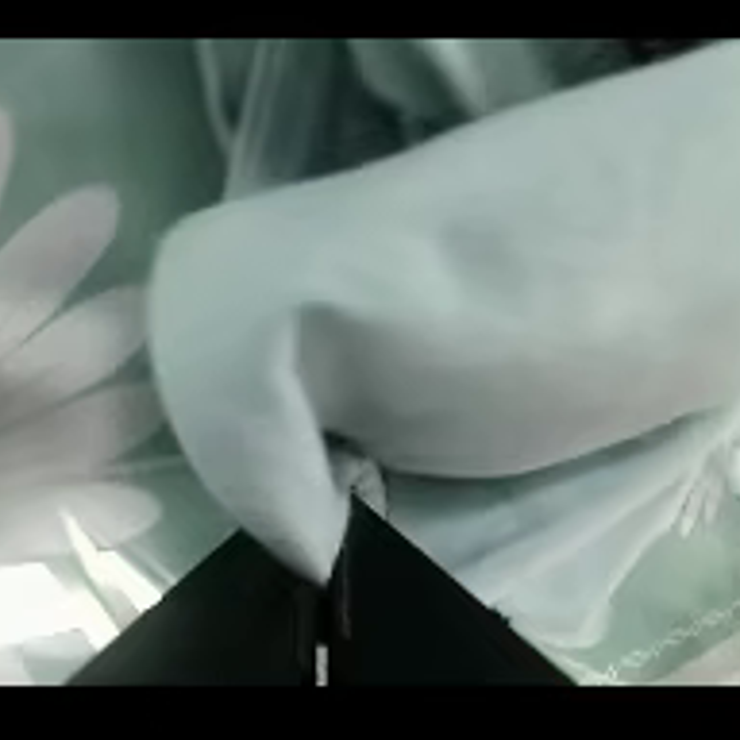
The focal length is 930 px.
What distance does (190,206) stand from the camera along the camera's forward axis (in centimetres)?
16.2

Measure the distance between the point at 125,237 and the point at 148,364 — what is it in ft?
0.081

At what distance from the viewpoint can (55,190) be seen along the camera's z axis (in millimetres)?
143

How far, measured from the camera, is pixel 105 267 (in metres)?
0.154

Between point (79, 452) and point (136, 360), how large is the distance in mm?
19

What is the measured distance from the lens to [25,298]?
5.73 inches

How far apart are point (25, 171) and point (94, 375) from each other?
0.038 metres

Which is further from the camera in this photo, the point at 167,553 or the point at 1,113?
the point at 167,553

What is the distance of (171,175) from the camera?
0.514ft

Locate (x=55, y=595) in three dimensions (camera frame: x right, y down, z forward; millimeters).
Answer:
(-58, 42, 168)

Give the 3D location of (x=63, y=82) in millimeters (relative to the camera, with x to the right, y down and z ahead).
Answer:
(-46, -43, 138)

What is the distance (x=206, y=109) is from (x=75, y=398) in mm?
54

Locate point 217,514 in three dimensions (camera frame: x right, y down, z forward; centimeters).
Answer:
(-3.1, 3.0, 19.0)

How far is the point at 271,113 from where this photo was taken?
16.6 cm

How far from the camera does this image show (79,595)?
0.172m

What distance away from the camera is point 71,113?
5.53 inches

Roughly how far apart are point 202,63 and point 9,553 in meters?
0.090

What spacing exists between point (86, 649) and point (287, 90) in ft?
0.369

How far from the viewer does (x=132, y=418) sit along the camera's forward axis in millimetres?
168
